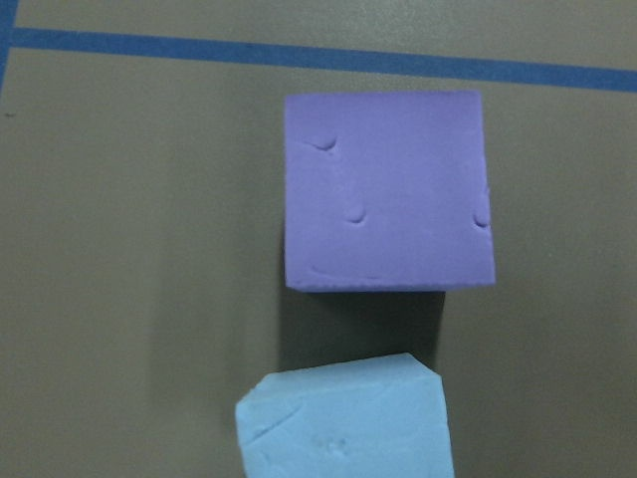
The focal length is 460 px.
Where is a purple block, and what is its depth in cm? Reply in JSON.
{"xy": [388, 189], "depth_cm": 14.6}
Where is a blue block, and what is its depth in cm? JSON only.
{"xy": [361, 418], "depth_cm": 13.7}
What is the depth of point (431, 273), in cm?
14.2
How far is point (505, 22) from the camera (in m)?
0.213
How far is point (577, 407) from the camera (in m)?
0.192
